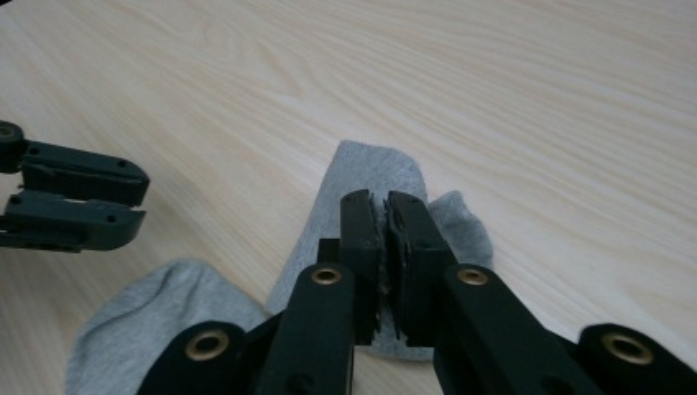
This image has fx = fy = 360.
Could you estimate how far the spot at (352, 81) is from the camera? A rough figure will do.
About 9 inches from the camera.
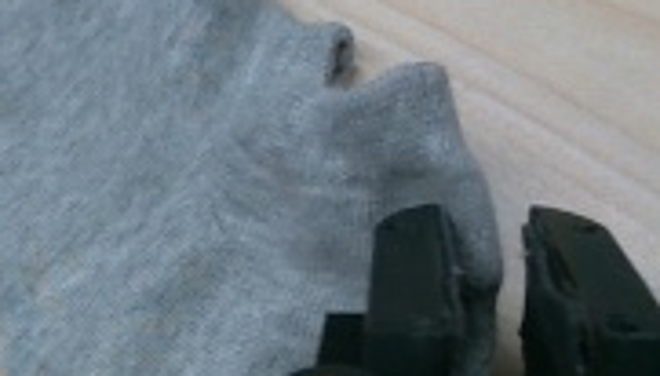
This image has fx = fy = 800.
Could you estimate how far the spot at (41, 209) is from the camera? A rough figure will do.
About 5 inches from the camera.
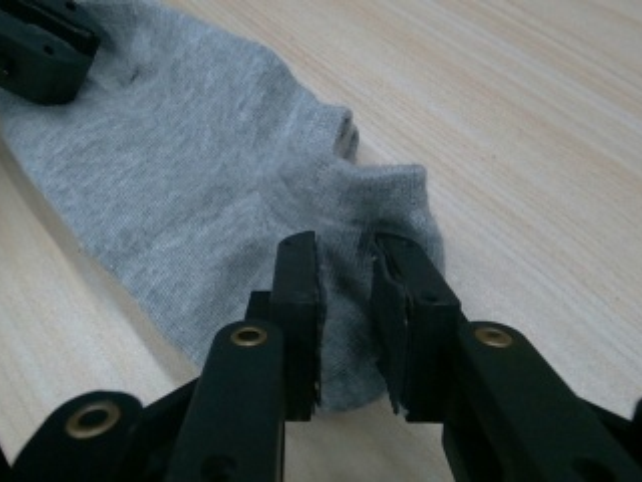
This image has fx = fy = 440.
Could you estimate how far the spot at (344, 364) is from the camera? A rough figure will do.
About 4 inches from the camera.
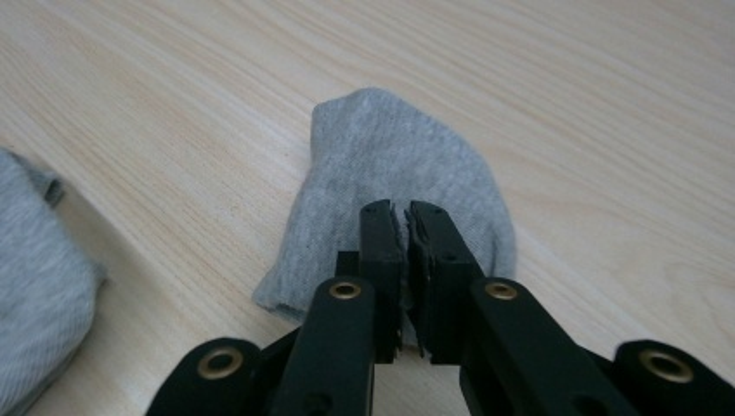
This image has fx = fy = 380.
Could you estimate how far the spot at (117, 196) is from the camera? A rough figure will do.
About 6 inches from the camera.
